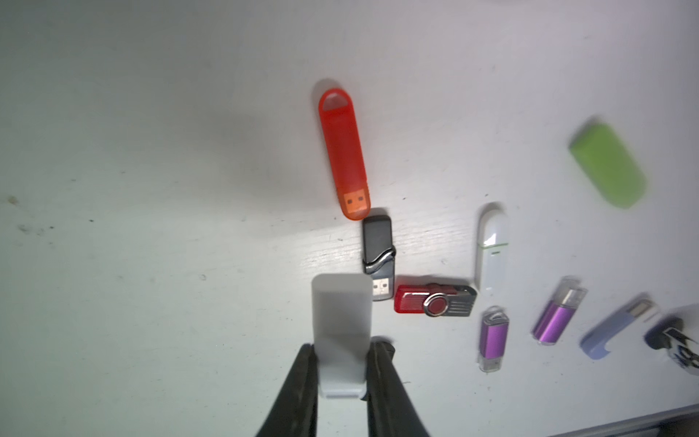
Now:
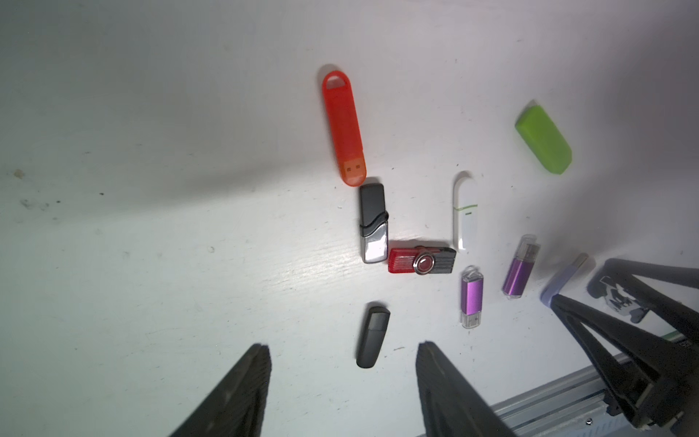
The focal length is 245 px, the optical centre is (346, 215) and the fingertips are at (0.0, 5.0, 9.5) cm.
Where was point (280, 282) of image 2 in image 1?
[276, 311]
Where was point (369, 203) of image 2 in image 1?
[373, 239]
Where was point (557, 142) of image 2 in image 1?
[627, 170]
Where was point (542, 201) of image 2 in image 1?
[597, 238]
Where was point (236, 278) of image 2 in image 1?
[229, 305]
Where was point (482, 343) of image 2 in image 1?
[502, 385]
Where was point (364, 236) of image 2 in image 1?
[367, 273]
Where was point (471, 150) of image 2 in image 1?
[505, 177]
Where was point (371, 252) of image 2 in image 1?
[374, 290]
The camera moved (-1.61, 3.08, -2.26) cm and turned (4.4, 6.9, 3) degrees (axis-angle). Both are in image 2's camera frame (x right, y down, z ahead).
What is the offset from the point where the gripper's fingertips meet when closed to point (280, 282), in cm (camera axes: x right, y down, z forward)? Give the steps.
Match in image 1: (276, 311)
Lens distortion: small
Without the rotation = (276, 311) rotated by (-4.4, -6.9, -3) degrees = (246, 343)
Shift in y = 343 − 282 = 61 px
Pixels from centre = 343 − 215 = 128 px
Depth = (focal length × move down − pixels from centre × move ahead) ÷ shift = (245 × 3.08 − 128 × (-2.26)) ÷ 61 = (754.6 − (-289.28)) ÷ 61 = 1043.88 ÷ 61 = 17.1 cm
Right of the camera ≈ -4.6 cm
Down from the camera ≈ 4.3 cm
From the fingertips = (right, down, depth) − fingertips = (-4.6, 4.3, 17.1) − (0.0, 5.0, 9.5) = (-4.6, -0.7, 7.6) cm
Would the fingertips close on that exact spot? no
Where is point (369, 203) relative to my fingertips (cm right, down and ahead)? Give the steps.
Match in image 1: (373, 239)
Lens distortion: small
Without the rotation = (373, 239) rotated by (-4.4, -6.9, -3) degrees = (345, 257)
Shift in y = 257 − 203 = 54 px
Pixels from centre = 257 − 215 = 42 px
Depth = (focal length × move down − pixels from centre × move ahead) ÷ shift = (245 × 3.08 − 42 × (-2.26)) ÷ 54 = (754.6 − (-94.92)) ÷ 54 = 849.52 ÷ 54 = 15.7 cm
Right of the camera = (x − centre x) × depth ÷ focal length = (369 − 346) × 15.7 ÷ 245 = 1.5 cm
Down from the camera = (y − centre y) × depth ÷ focal length = (203 − 215) × 15.7 ÷ 245 = -0.8 cm
From the fingertips = (right, down, depth) − fingertips = (1.5, -0.8, 15.7) − (0.0, 5.0, 9.5) = (1.5, -5.8, 6.2) cm
Would the fingertips close on that exact spot? no
